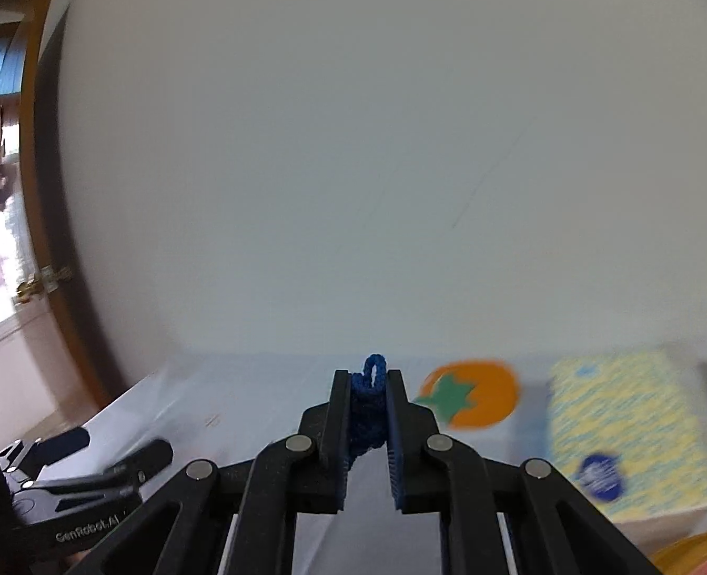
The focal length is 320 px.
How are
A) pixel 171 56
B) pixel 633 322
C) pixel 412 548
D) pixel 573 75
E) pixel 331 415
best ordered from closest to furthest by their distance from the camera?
pixel 331 415 < pixel 412 548 < pixel 573 75 < pixel 633 322 < pixel 171 56

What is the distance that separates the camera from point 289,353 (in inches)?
18.47

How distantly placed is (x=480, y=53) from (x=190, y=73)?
395mm

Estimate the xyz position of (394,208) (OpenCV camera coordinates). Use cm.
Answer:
(4.6, -9.1, 36.7)

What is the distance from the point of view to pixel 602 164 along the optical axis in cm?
25.5

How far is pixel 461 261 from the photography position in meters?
0.365

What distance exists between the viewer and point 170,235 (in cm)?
46.8

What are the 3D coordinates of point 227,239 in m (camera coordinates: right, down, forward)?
(-0.179, -0.068, 0.438)

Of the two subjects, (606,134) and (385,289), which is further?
(385,289)

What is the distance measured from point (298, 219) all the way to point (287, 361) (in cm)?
19.5

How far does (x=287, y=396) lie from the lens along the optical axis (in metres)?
0.360

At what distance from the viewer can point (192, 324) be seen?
0.518m

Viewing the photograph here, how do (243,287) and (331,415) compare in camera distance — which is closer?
(331,415)

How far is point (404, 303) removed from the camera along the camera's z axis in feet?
1.339

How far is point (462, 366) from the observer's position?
34.4 cm

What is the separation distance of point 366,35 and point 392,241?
9.93 inches

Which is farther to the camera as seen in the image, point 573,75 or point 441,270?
point 441,270

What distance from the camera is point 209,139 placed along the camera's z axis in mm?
390

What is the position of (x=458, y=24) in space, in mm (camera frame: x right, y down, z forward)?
(108, -279, 249)

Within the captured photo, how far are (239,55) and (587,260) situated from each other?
1.662ft

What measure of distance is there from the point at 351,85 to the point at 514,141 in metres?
0.191

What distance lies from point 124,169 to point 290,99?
1.145 feet

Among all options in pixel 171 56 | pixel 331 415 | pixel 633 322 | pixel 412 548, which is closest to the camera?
pixel 331 415
